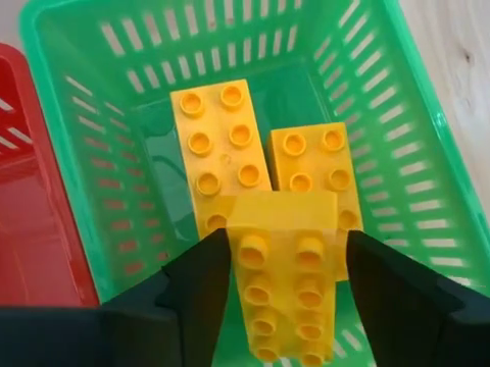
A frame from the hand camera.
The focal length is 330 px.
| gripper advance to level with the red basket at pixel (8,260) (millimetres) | 24 |
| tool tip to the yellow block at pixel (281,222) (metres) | 0.02 |
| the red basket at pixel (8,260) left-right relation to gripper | left |
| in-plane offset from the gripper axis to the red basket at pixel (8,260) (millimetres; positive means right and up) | -119, -23 |
